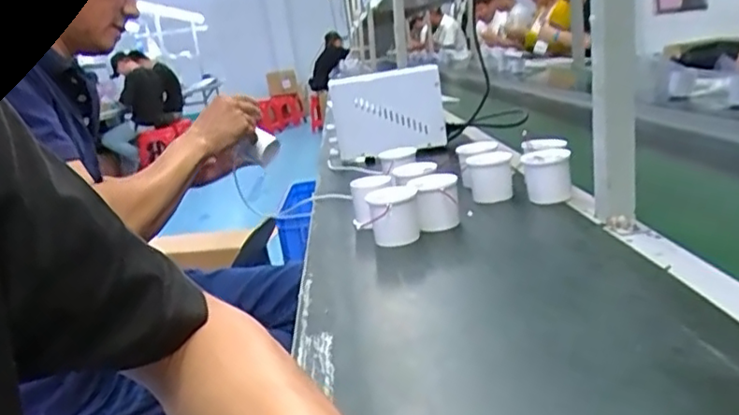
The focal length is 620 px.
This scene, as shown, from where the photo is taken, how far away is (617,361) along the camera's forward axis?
0.39 m

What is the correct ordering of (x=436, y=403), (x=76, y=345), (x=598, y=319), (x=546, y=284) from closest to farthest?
(x=76, y=345) → (x=436, y=403) → (x=598, y=319) → (x=546, y=284)

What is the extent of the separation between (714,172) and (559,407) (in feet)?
2.27

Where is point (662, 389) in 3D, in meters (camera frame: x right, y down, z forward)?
(0.170, 0.106, 0.359)

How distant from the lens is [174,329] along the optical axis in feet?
0.98

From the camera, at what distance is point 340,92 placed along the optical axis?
112.1 centimetres

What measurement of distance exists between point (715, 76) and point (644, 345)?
4.485 ft

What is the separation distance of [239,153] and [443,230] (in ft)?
1.40

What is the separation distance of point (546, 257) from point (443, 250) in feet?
0.35

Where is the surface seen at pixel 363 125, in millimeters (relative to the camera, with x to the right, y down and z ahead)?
(-11, -150, 1131)

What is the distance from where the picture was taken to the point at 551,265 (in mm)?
554

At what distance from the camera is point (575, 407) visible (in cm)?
35.6

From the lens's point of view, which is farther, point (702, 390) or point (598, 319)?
point (598, 319)

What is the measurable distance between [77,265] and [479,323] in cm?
30.4

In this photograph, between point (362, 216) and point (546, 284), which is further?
point (362, 216)

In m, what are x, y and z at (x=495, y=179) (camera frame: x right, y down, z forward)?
(0.158, -0.035, 0.776)

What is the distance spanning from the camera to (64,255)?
26.8 centimetres

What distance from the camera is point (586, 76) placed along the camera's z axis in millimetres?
2560

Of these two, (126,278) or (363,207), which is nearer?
(126,278)

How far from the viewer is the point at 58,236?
0.882 feet

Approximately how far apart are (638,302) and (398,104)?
0.71 meters

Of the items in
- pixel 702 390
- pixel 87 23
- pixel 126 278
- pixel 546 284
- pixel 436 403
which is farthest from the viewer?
pixel 87 23

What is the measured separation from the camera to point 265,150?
95.8 cm
